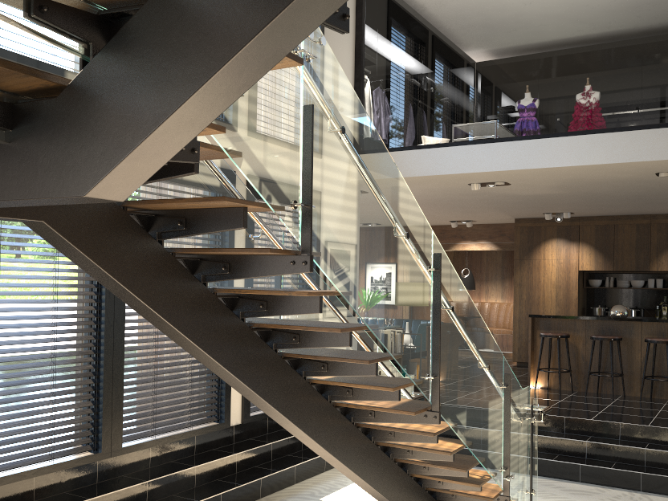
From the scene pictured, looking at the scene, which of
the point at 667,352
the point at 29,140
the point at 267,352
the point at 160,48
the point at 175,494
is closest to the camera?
the point at 160,48

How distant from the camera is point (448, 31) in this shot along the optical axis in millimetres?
32505

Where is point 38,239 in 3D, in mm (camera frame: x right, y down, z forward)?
(-2088, -76, 5021)

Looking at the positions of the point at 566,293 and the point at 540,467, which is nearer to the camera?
the point at 540,467

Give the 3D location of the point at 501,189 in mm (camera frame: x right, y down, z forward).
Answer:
(2194, -803, 9402)

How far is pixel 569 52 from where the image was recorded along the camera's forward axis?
30.5 metres

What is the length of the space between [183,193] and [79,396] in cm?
226

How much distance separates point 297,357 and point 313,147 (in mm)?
1231

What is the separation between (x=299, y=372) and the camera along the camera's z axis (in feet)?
13.1

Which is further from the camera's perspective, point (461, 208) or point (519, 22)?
point (519, 22)

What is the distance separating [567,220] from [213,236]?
9869 millimetres

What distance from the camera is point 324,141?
3.20 metres

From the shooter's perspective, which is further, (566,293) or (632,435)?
(566,293)

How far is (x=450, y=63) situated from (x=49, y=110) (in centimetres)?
3303

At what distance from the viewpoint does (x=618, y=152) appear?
24.1 feet

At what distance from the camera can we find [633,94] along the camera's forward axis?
29326 mm

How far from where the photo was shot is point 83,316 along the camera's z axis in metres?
5.36

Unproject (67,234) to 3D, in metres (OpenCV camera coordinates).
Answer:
(-0.98, -0.06, 2.61)

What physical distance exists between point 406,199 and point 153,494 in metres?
3.28

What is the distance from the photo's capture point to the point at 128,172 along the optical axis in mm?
1626

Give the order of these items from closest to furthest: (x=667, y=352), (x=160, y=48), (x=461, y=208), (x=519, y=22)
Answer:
(x=160, y=48) < (x=667, y=352) < (x=461, y=208) < (x=519, y=22)

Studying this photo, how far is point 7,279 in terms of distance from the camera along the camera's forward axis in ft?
16.5

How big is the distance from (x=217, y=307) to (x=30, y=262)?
2277 millimetres
